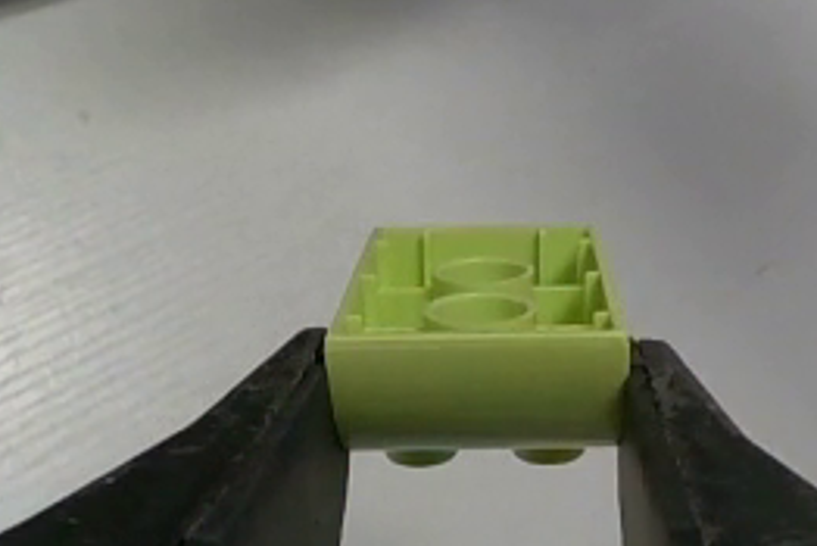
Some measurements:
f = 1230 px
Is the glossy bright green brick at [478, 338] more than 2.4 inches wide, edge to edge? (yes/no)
no
